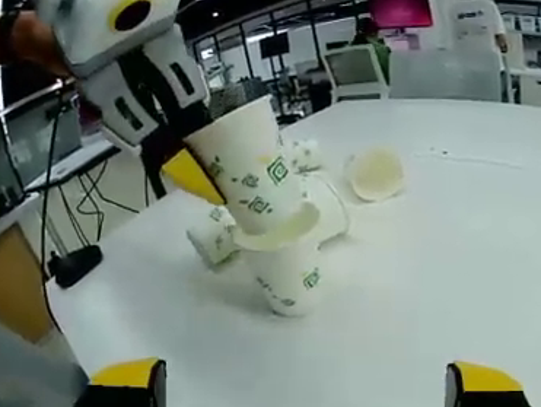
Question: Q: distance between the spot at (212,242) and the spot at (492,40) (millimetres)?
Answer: 2358 mm

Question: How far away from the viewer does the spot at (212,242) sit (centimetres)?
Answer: 34.1 cm

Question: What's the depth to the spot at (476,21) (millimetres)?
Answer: 1562 mm

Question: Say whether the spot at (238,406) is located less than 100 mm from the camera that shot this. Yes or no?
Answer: no

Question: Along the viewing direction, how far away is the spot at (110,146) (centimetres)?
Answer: 60.6 cm

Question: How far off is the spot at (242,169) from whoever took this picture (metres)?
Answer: 0.194 m

